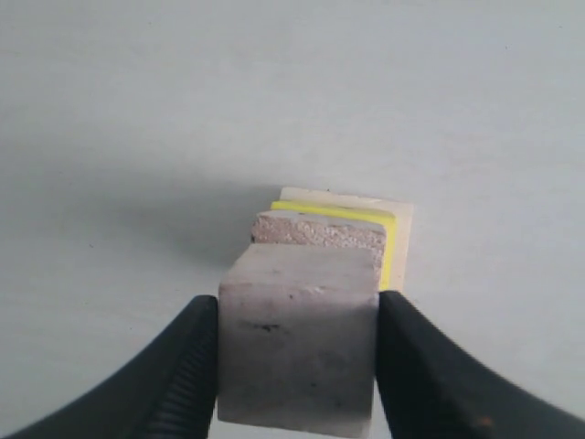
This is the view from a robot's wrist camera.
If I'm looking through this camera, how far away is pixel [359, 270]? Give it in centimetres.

12.0 cm.

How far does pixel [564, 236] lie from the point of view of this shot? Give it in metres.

0.318 m.

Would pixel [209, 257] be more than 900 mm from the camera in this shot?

No.

